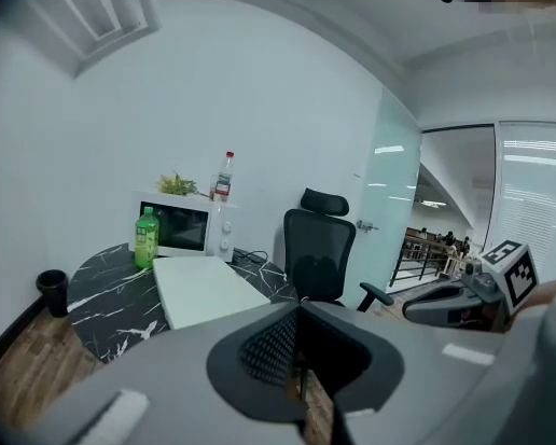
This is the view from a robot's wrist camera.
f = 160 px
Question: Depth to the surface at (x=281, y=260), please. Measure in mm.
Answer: 1197 mm

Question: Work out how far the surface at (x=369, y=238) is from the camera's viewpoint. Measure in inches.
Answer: 56.2 in

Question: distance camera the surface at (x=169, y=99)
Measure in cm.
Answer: 76.1 cm

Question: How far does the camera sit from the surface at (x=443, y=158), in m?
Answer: 2.156 m

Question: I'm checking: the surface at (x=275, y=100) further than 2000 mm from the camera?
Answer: no

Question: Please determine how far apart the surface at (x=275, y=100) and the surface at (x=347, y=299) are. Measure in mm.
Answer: 1871 mm

